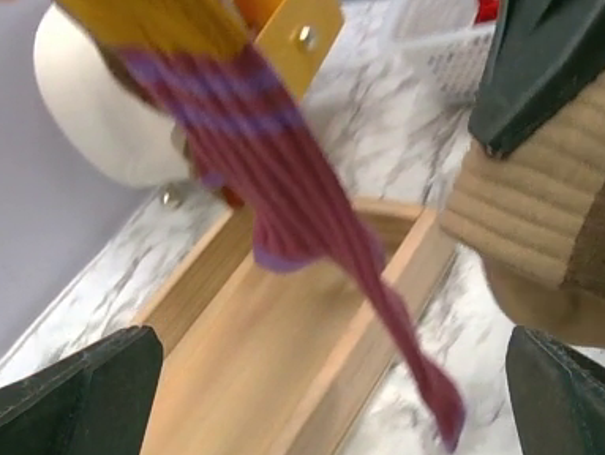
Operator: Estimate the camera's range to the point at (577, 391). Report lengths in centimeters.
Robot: 10.0
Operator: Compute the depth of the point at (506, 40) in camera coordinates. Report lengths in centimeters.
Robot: 17.5
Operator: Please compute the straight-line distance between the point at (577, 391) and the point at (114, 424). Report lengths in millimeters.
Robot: 88
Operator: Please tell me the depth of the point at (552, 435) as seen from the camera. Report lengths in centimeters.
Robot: 11.3
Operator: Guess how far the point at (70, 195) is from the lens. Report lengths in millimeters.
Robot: 787
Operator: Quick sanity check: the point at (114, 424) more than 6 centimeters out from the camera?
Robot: Yes
